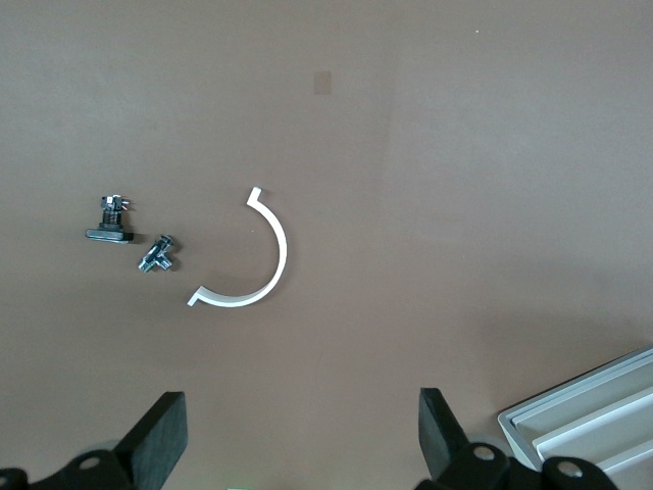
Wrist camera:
<question>Along the viewing direction, how far away is pixel (363, 43) (centimetres)?</question>
<answer>52.3 cm</answer>
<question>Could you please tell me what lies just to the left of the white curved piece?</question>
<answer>Two small dark, shiny parts</answer>
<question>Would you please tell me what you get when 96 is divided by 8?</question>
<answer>Dividing 96 by 8 gives 12.</answer>
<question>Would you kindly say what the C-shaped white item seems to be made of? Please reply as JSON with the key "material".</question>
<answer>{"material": "plastic"}</answer>
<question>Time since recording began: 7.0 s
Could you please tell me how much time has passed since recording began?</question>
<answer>7.0 s</answer>
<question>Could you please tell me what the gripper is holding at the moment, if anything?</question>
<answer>Nothing, it's empty</answer>
